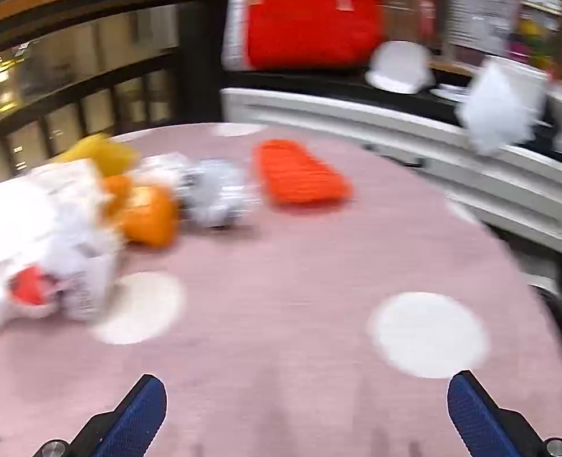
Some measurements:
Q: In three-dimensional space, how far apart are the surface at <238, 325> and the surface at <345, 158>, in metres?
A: 0.253 metres.
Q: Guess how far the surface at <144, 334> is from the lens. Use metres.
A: 0.203 metres.
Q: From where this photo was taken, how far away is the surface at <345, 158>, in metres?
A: 0.394 metres.
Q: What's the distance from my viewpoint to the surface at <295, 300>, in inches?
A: 8.7 inches.
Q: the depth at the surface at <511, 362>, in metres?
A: 0.166 metres.
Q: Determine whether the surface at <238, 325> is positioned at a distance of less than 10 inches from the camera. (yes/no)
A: Yes.
